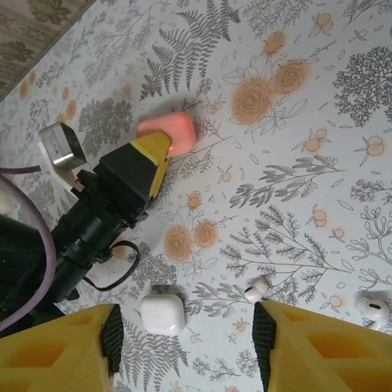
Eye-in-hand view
how far do I still have to push forward to be even with the closed white case @ column 163, row 313
Reply in plain English.
Answer: 191 mm from the fingertips.
Is the closed white case @ column 163, row 313 sitting left or right of the fingertips? Reply in plain English.
Answer: I'm going with left.
